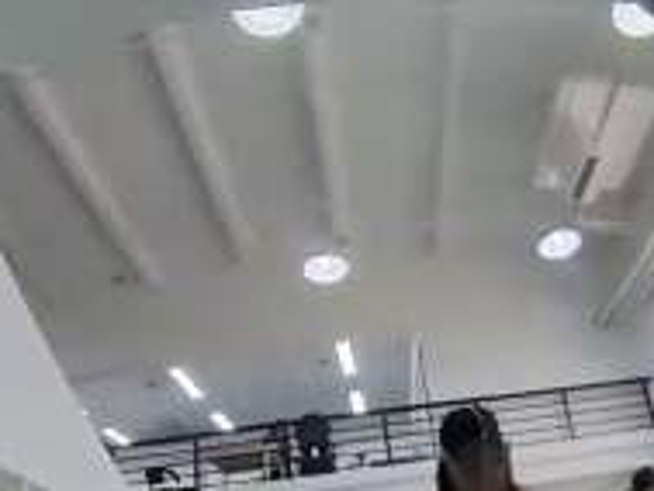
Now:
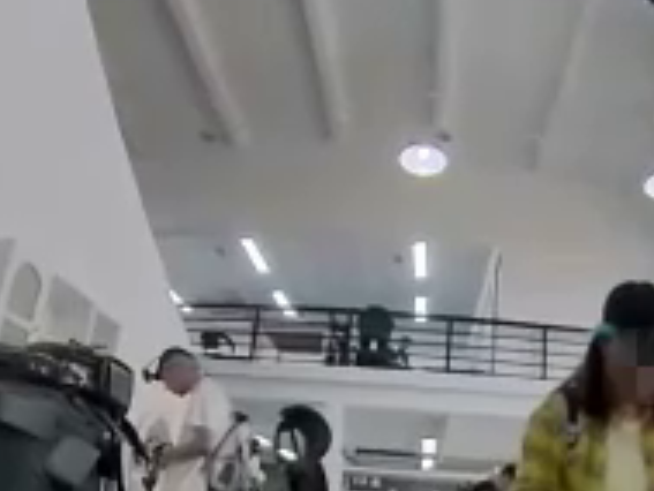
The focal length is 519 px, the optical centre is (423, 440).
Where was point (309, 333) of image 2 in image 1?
[250, 452]
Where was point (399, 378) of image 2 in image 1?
[345, 480]
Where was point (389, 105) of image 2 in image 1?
[285, 220]
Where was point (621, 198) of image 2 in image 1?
[518, 265]
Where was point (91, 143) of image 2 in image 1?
out of view
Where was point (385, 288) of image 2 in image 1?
[319, 391]
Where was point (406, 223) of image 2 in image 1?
[323, 327]
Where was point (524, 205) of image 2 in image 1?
[431, 289]
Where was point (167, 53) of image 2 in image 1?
[66, 206]
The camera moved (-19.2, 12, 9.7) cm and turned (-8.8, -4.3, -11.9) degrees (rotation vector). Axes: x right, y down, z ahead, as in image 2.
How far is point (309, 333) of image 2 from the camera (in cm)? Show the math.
In image 1: (250, 452)
Lens distortion: small
Corrected for the turn = (250, 452) rotated by (8.8, 4.3, 11.9) degrees = (300, 341)
Disparity in x = 300 - 309 = -9 px, too small to triangulate
Depth by eye ≈ 698.0 cm
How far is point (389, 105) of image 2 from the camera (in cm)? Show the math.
In image 1: (285, 220)
Lens distortion: too large to triangulate
Depth by eye ≈ 618.6 cm
